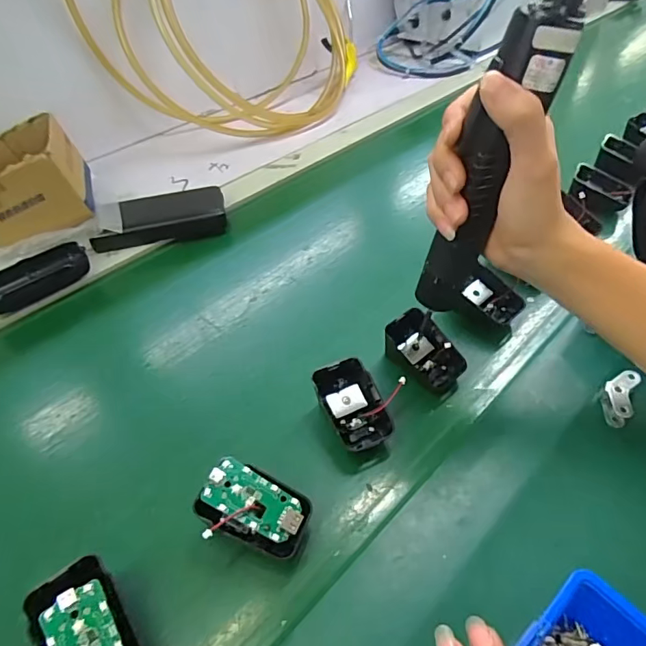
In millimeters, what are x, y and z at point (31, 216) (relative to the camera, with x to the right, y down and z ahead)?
(-327, -119, 530)

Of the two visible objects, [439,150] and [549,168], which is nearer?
[549,168]

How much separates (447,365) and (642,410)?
0.15 m

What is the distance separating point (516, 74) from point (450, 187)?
7.0cm

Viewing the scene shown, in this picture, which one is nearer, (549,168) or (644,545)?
(549,168)

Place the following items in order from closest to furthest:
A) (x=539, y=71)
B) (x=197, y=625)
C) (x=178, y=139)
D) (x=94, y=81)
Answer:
1. (x=539, y=71)
2. (x=197, y=625)
3. (x=94, y=81)
4. (x=178, y=139)

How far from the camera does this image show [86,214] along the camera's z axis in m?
0.55

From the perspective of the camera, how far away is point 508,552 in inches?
11.70

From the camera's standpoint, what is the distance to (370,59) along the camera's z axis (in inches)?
40.32

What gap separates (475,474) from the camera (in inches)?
13.29

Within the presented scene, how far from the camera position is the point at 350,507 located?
330 millimetres

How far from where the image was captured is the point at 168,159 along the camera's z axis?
28.44 inches

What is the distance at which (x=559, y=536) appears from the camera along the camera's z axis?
30.5 cm

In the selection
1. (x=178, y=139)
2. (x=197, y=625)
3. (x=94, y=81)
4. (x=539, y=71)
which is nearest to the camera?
(x=539, y=71)

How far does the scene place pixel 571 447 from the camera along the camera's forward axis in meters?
0.35

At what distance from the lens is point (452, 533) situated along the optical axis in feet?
1.01

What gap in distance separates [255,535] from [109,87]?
678 millimetres

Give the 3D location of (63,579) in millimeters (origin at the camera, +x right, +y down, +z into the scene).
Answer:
(-145, 144, 264)

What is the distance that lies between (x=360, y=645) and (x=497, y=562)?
9.8cm

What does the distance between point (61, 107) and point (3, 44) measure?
0.318ft

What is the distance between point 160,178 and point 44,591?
1.887 feet

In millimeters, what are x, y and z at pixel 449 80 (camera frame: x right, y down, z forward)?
(238, -457, 890)

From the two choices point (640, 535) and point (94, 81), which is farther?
point (94, 81)
